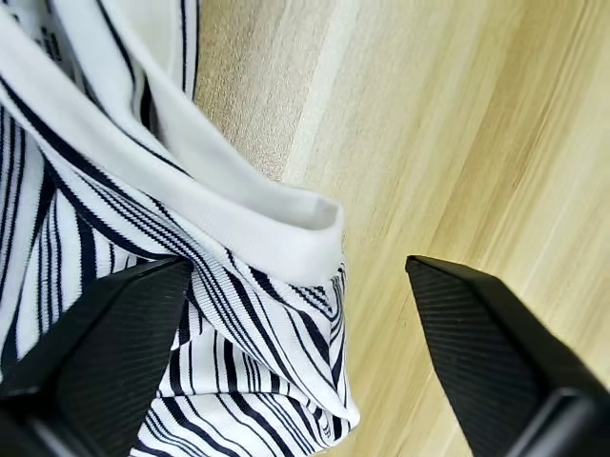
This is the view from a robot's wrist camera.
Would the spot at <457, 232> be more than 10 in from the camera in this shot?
No
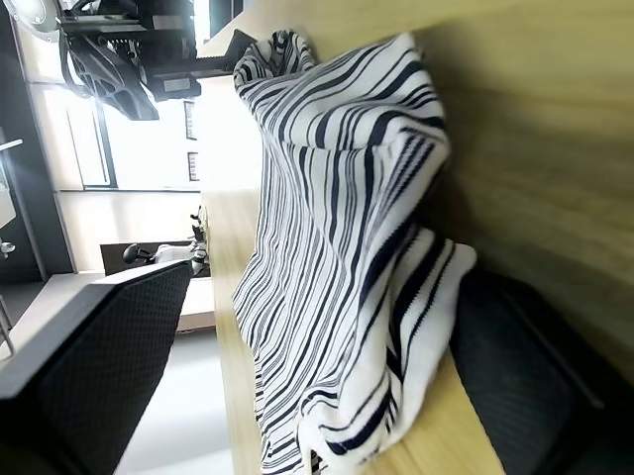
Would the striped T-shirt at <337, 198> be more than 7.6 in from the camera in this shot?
No
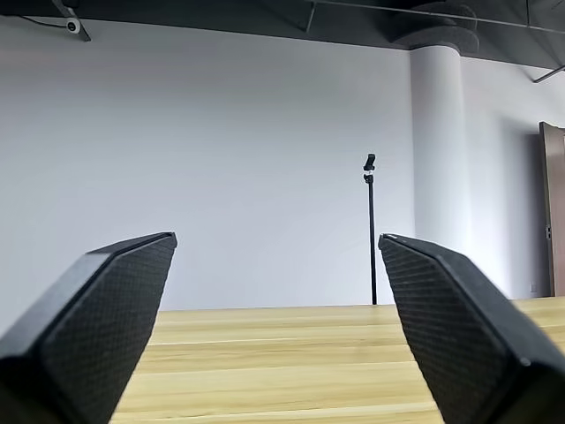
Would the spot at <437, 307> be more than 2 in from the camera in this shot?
Yes
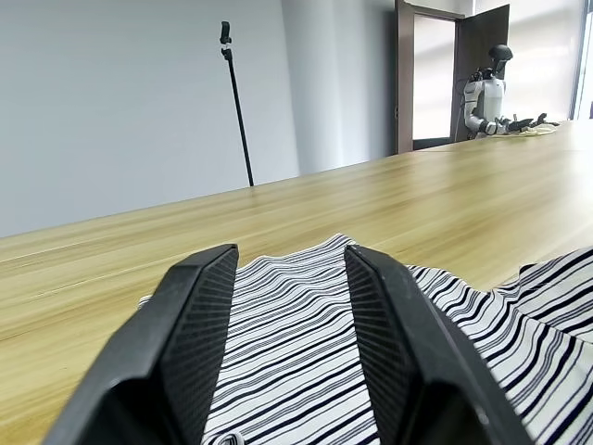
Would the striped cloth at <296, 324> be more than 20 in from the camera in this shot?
No
